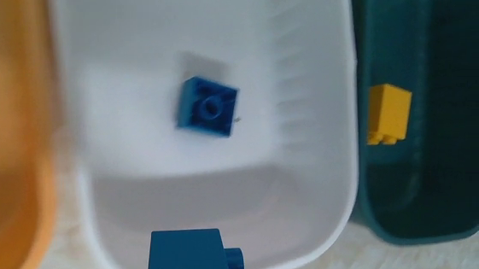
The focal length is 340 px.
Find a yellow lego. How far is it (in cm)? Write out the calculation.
Location: (388, 100)
Endpoints: (388, 144), (391, 85)
Size in pixels = √((391 − 388)² + (144 − 85)²) = 59 px
Actual size ≈ 4.7 cm
Distance = focal length × actual size ÷ size in pixels = 340 × 4.7 ÷ 59 = 27.1 cm
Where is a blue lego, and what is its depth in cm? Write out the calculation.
Location: (208, 102)
Endpoints: (180, 100), (233, 111)
Size in pixels = √((233 − 180)² + (111 − 100)²) = 54 px
Actual size ≈ 3.4 cm
Distance = focal length × actual size ÷ size in pixels = 340 × 3.4 ÷ 54 = 21.4 cm
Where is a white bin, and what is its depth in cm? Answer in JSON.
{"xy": [265, 30], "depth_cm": 24.4}
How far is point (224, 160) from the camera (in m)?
0.24
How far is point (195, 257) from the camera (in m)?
0.09
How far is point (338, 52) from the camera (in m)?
0.20
